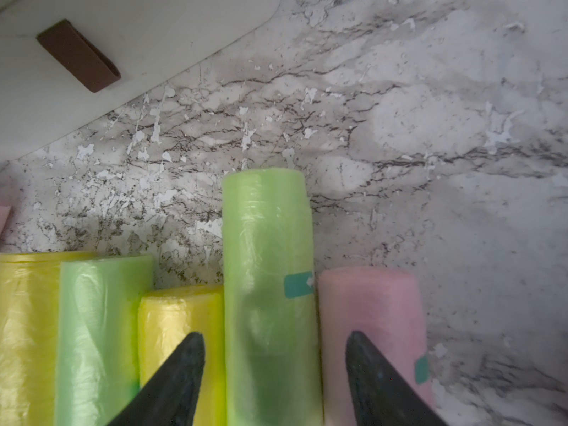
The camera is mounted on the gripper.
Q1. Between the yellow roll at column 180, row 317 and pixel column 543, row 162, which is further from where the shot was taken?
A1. Farther: pixel column 543, row 162

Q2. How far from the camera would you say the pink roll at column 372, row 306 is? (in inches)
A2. Maybe 4.4in.

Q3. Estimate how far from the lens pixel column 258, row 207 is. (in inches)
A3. It's 4.6in away.

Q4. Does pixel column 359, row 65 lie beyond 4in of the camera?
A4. Yes

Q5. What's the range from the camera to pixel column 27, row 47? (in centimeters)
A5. Roughly 11.5cm from the viewpoint.

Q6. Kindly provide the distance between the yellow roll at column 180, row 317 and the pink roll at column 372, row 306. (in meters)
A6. I'd say 0.094m.

